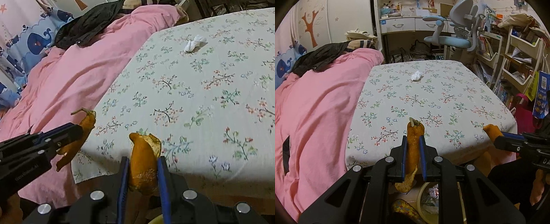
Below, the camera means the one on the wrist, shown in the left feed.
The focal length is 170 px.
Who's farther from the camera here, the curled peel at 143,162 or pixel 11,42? Pixel 11,42
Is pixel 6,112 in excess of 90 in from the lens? No
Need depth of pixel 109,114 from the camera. Around 36.0 cm
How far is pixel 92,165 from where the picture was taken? Around 36.0 cm
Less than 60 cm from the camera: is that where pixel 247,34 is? Yes
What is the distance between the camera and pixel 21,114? Around 84.0 cm
